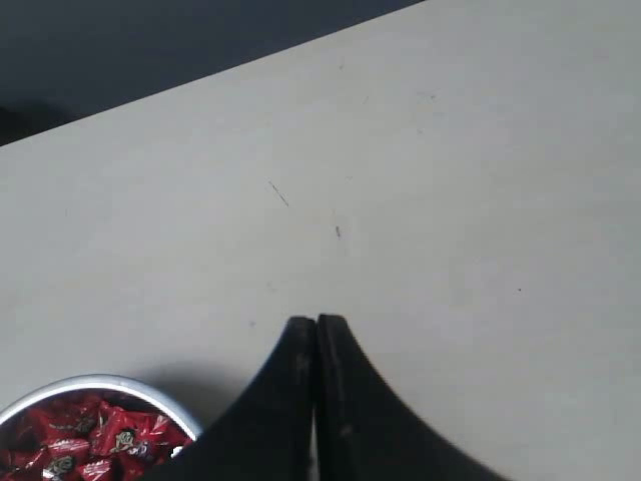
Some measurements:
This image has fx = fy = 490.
Operator: distance from camera to pixel [266, 445]?
Robot: 66 mm
Operator: In this image, is pixel [522, 395] over 100 mm away from the camera? (Y/N)
Robot: Y
Operator: Along the viewing direction, how far away is pixel [240, 302]?
Robot: 329 mm
Operator: Which of pixel [71, 289] and pixel [538, 213] is at the greater distance from the camera?
Robot: pixel [71, 289]
Operator: Pixel [99, 251] vs pixel [122, 395]: is the first one farther from the camera? (Y/N)
Robot: Y
